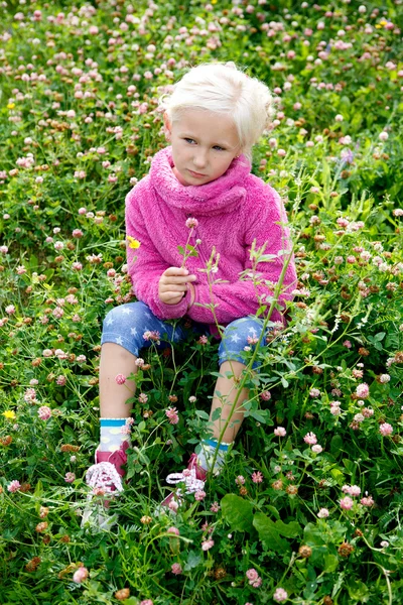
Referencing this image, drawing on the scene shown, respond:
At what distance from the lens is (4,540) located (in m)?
2.36

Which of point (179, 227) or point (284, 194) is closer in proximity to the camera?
point (179, 227)

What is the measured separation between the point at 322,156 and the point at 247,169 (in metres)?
1.14

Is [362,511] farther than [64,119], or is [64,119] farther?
[64,119]

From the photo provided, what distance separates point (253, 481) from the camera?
244 centimetres

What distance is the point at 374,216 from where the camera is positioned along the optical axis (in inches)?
141

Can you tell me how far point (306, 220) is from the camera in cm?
348

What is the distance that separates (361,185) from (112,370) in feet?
5.69

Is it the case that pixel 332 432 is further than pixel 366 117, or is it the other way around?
pixel 366 117

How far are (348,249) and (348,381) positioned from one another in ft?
2.22

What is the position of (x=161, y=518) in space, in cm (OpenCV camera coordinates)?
(-12, 63, 222)

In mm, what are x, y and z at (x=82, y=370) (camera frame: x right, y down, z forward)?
(-463, 264, 2973)

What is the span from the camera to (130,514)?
2.33 m

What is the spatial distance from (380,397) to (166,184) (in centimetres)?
106

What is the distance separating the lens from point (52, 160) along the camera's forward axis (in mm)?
3842

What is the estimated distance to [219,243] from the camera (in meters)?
2.78

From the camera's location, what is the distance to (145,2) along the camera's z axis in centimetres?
521

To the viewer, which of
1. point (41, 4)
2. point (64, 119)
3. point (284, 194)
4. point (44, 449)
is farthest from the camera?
point (41, 4)

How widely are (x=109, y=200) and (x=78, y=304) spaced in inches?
34.0

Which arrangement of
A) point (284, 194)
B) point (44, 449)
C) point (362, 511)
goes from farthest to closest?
point (284, 194) → point (44, 449) → point (362, 511)

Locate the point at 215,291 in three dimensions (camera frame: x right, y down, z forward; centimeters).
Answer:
(5, -4, 269)

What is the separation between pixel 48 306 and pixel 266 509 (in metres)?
1.28

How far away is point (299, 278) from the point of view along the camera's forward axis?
3.00 m
